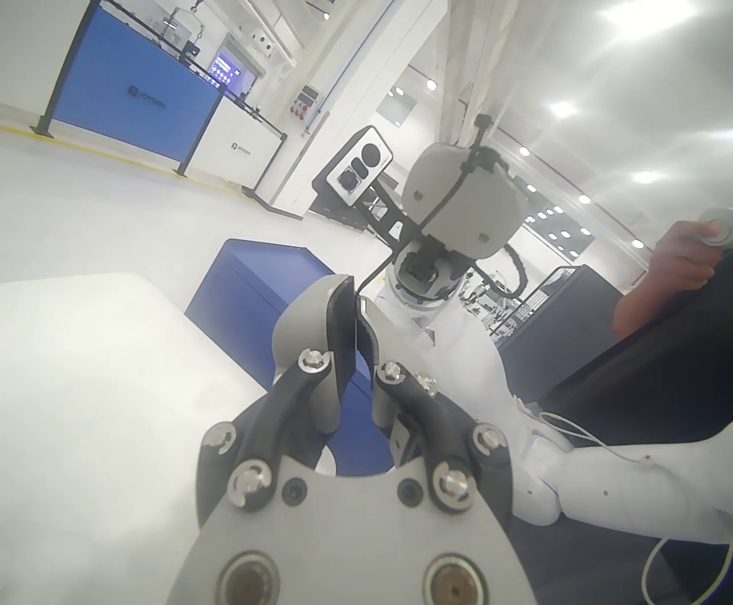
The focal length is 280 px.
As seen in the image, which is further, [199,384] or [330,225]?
[330,225]

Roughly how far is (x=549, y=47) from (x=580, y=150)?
6.256ft

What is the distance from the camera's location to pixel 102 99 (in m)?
2.178

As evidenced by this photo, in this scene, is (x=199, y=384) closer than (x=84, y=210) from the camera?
Yes

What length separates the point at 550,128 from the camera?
15.762ft

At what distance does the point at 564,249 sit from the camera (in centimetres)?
592.9

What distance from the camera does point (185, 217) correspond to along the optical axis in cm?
257.1

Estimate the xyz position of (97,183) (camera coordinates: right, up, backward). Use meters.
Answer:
(-2.029, 0.932, -2.017)

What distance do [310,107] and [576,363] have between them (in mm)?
4463

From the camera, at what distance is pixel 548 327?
5.601 feet

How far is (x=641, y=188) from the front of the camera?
431.1 cm

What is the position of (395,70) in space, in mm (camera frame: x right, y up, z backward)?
(570, 3314, -3772)

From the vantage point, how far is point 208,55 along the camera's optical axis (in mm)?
3844

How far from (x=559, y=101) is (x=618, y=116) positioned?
3.079 feet

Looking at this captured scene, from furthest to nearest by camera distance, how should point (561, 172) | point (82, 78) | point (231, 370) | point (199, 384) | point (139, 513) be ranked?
1. point (561, 172)
2. point (82, 78)
3. point (231, 370)
4. point (199, 384)
5. point (139, 513)

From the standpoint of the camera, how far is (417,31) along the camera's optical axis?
11.549 feet

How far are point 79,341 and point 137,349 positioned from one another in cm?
7.8
